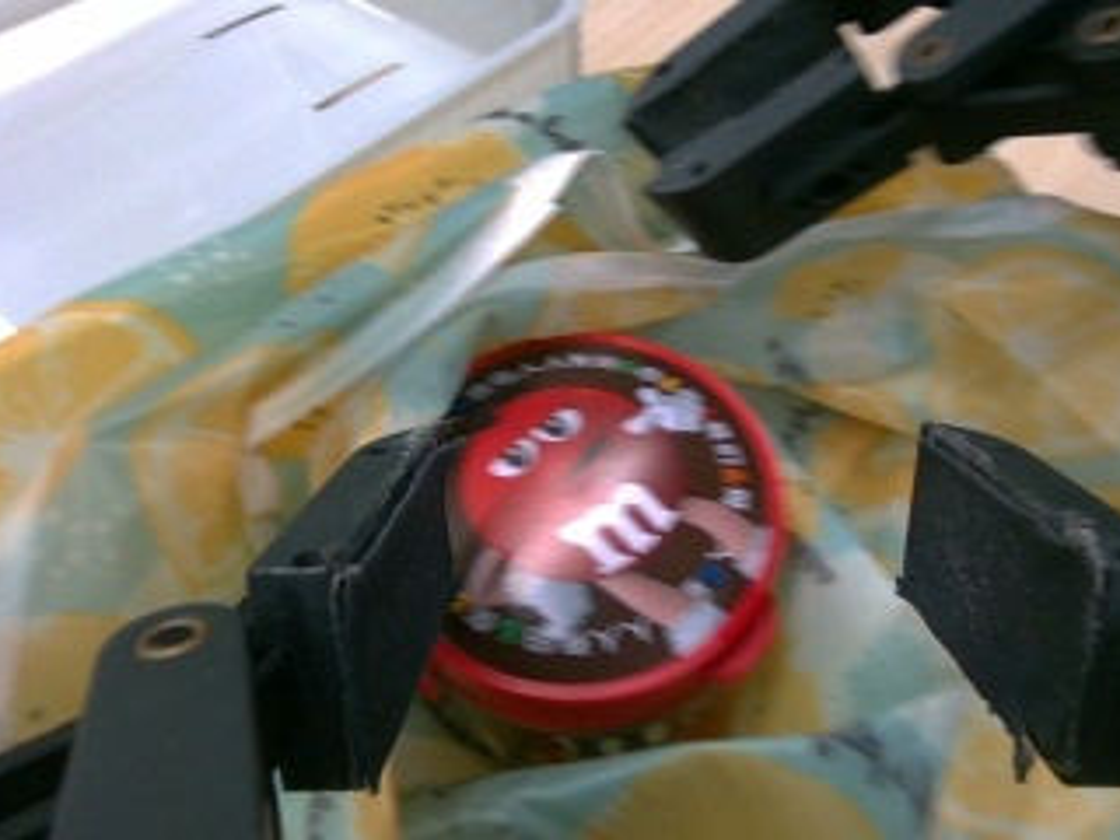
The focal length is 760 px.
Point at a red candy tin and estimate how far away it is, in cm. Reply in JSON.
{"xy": [617, 519], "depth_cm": 11.4}
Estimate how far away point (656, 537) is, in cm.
11.3
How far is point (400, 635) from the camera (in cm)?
7.6
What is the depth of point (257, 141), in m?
0.230
